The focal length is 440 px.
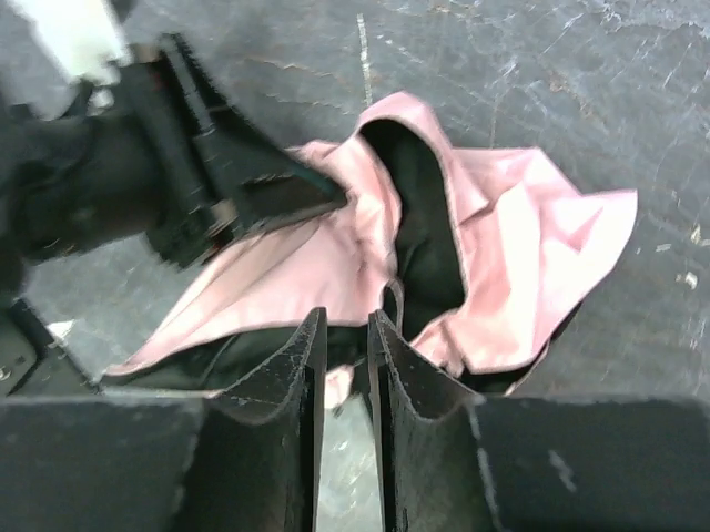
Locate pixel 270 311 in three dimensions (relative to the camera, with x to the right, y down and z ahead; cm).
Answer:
(-3.9, 2.1, 20.4)

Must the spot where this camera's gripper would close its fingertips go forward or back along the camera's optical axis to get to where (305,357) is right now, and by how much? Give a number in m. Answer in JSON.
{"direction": "back", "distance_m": 0.049}

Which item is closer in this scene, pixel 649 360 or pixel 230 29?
pixel 649 360

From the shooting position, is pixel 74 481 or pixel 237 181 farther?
pixel 237 181

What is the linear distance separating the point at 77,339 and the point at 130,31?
238mm

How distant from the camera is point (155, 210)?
197 millimetres

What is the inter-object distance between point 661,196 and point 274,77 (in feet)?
0.823

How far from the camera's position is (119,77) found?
0.187 m

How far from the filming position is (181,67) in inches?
7.66

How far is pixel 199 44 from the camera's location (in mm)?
305

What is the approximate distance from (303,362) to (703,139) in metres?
0.268

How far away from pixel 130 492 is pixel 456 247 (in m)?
0.185

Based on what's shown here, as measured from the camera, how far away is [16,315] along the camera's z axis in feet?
1.136

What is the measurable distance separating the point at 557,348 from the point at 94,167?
25.9cm

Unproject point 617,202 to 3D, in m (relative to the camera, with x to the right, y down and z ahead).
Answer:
(0.127, -0.032, 0.208)

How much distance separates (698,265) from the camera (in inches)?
9.56

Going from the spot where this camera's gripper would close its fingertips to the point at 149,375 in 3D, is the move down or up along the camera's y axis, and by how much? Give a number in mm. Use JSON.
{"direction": "down", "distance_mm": 36}

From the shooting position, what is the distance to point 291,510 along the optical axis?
0.071m

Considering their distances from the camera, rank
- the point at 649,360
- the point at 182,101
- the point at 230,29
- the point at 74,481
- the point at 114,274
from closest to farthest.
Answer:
the point at 74,481, the point at 182,101, the point at 649,360, the point at 230,29, the point at 114,274

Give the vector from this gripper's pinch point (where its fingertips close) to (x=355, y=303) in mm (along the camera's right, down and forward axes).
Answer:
(3, 1, 78)

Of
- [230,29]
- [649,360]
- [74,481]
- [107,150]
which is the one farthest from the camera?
[230,29]

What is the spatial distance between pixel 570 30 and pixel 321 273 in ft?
0.670

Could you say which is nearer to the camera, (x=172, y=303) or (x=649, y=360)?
(x=649, y=360)

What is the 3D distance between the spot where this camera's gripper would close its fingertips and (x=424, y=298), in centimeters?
9.3

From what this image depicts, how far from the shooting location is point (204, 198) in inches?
7.40

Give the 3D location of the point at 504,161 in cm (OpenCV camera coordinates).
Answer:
(8.4, -5.9, 24.0)

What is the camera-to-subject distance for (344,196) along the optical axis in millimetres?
252
